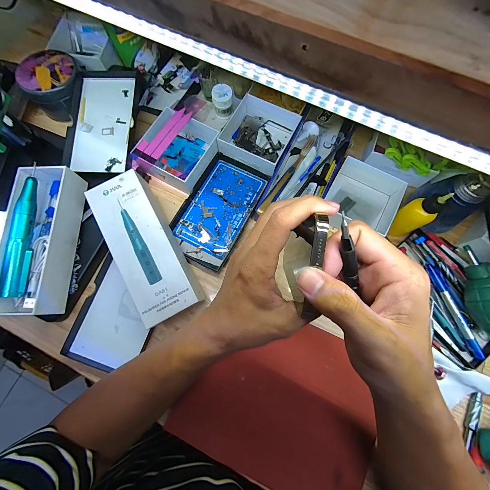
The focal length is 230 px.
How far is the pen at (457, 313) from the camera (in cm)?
32.0
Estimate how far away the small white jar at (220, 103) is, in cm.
40.1
